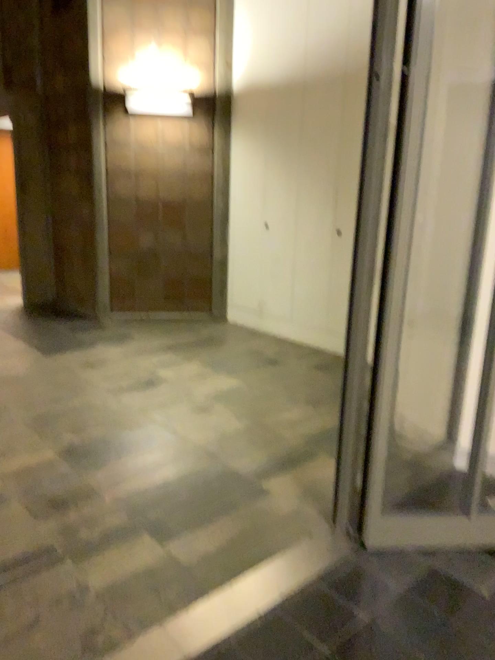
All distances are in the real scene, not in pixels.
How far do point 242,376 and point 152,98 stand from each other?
8.63 ft

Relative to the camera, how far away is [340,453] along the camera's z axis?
7.13 feet

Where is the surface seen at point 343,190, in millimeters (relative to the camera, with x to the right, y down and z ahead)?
(765, -1047, 4352)

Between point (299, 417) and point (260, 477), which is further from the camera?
point (299, 417)

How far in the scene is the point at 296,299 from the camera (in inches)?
195

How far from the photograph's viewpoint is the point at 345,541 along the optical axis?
7.05 ft

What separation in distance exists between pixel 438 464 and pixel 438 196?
127cm

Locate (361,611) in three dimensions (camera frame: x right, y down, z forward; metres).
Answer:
(0.37, 0.94, 1.79)

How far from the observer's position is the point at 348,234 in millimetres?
4371

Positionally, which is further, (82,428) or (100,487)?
(82,428)

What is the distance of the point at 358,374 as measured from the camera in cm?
203

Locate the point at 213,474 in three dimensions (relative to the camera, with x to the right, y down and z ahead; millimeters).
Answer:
(-155, 724, 2617)

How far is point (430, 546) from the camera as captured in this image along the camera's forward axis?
2139 mm

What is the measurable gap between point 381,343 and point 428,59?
59.8 inches

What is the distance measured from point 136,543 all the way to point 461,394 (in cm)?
135

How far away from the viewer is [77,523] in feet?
7.22

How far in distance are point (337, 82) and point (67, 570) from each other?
12.6 ft

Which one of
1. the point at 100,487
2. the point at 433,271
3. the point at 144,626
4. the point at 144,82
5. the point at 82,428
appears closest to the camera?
the point at 144,626

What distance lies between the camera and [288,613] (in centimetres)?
176

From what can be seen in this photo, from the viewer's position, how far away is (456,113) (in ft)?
8.34

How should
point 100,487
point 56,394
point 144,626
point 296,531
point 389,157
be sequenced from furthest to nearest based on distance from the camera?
point 56,394, point 100,487, point 296,531, point 389,157, point 144,626

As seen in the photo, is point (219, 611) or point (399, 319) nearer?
point (219, 611)

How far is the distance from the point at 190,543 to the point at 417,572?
84 cm
